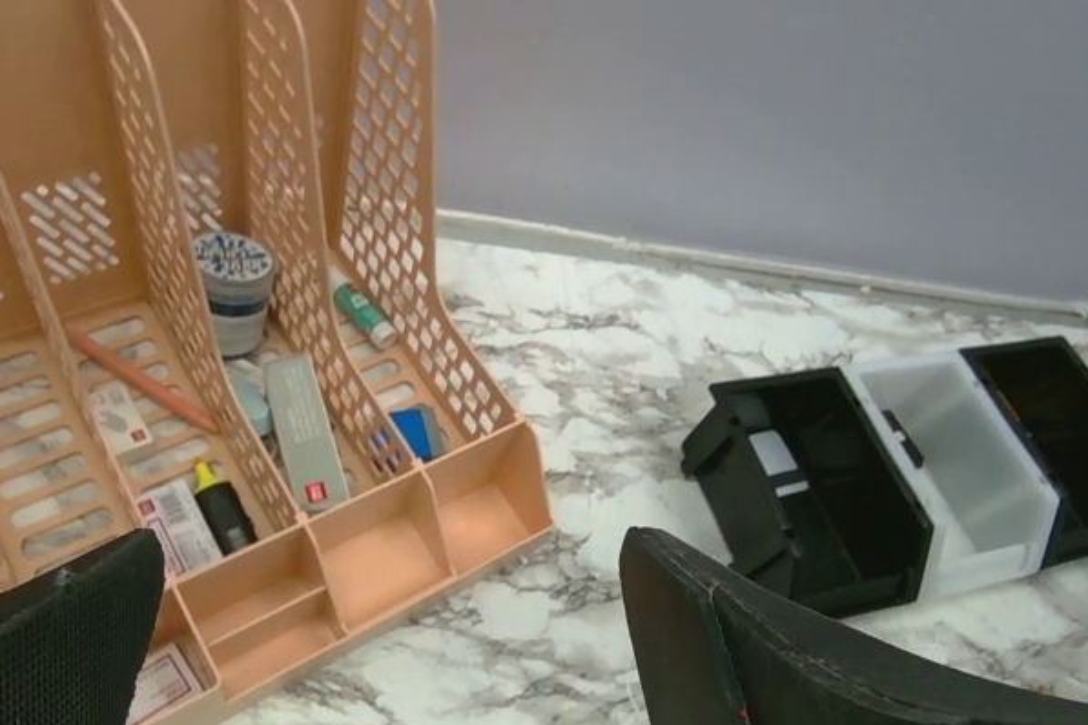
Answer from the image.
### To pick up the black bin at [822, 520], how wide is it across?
135 mm

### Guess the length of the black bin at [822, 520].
189 mm

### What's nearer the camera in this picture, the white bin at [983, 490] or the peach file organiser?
The peach file organiser

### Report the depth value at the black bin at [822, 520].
629 mm

